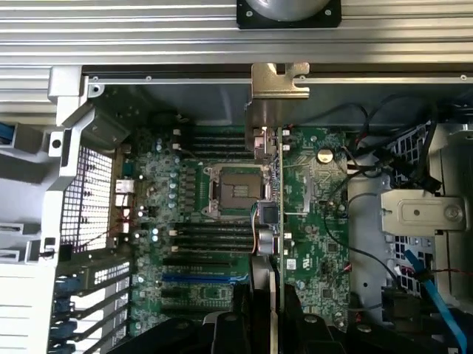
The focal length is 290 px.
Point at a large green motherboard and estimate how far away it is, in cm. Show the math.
Pixel: (199, 181)
Edges: (130, 231), (347, 224)
Size in pixels = √((347 - 130)² + (231 - 224)²) = 217 px
True size ≈ 29.0 cm
Distance = focal length · true size / size in pixels = 290 · 29.0 / 217 = 38.8 cm
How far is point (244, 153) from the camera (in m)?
0.40
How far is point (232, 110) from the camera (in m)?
0.35
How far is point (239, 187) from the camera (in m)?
0.39
